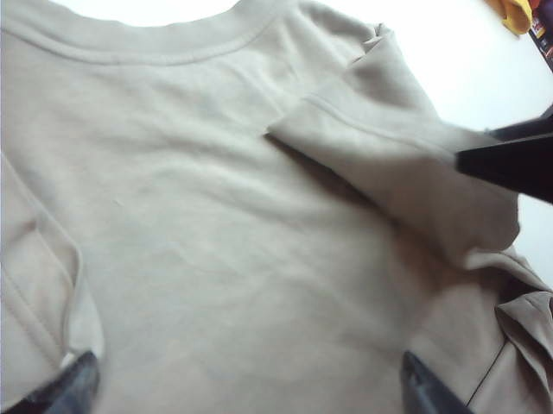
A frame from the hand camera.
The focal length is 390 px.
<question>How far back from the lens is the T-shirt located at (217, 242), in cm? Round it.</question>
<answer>22</answer>
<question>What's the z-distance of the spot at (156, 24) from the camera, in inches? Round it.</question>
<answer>9</answer>
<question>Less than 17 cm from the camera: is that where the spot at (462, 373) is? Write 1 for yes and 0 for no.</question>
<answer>0</answer>
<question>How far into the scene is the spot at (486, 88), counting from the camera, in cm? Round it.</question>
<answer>46</answer>
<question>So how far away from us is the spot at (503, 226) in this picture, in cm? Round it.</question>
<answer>24</answer>
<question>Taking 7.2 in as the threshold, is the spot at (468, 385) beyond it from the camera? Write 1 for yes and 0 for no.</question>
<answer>1</answer>
